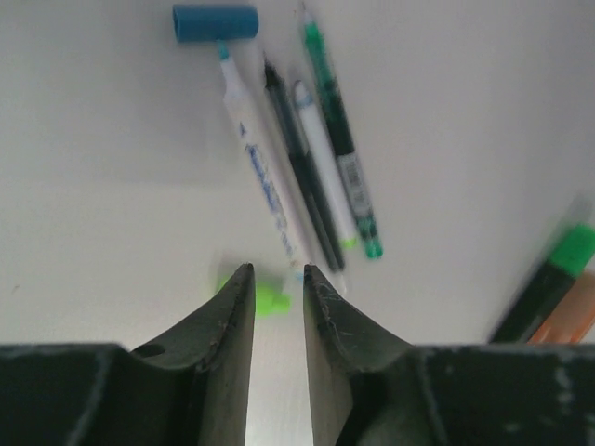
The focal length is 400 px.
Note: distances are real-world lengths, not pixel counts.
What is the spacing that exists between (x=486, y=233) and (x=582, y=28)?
119 millimetres

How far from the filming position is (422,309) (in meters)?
0.24

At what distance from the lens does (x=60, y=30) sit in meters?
0.13

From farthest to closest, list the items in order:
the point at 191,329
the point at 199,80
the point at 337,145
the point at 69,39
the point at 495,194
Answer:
the point at 495,194, the point at 337,145, the point at 199,80, the point at 69,39, the point at 191,329

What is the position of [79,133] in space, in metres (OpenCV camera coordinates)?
(-0.078, -0.032, 0.139)

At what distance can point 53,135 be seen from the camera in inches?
5.36

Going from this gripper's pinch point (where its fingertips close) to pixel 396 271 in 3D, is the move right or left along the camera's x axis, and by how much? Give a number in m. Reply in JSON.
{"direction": "right", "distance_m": 0.061}

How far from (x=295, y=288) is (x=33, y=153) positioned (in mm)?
124

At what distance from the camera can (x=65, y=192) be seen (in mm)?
144

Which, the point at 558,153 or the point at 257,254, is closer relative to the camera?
the point at 257,254

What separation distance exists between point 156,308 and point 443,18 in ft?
0.60

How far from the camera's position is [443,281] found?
23.7cm

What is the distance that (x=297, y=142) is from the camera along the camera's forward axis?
17.0 cm

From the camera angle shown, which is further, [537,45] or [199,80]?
[537,45]

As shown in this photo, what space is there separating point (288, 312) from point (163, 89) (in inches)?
4.66

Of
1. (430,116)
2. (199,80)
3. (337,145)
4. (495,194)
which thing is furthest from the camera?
(495,194)

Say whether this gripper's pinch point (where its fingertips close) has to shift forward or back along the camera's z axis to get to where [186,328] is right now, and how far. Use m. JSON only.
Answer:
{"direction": "back", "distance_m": 0.063}

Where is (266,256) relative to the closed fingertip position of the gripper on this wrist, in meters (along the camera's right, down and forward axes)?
(-0.007, -0.002, 0.036)

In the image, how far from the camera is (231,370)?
0.256 ft

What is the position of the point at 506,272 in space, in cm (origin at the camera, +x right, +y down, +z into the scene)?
(13.2, 3.2, 25.7)

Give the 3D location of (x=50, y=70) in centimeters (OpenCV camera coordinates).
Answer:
(-8.3, -5.1, 13.0)

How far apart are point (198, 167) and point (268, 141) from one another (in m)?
0.03

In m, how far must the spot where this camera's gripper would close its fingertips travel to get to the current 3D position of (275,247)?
0.04

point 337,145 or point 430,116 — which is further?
point 430,116

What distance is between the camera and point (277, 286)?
0.633 feet

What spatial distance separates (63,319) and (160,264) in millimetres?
44

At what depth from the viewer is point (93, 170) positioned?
145mm
